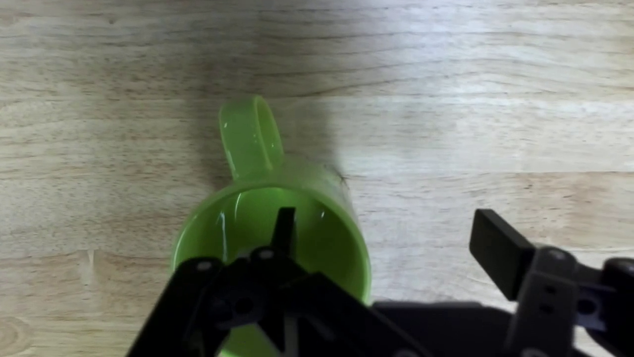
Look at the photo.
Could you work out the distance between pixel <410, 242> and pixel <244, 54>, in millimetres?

165 mm

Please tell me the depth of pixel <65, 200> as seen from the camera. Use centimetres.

24.8 cm

